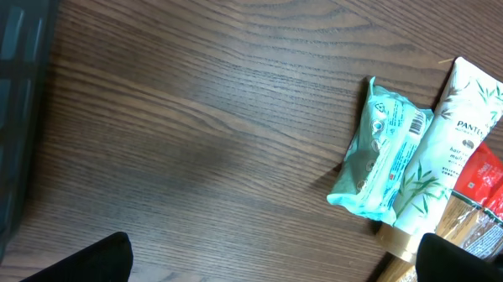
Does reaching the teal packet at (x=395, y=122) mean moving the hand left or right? right
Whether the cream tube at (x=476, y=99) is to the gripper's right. yes
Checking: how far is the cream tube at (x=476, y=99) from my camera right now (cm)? 27.5 cm
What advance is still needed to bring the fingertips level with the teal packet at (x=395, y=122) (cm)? 16.2 cm
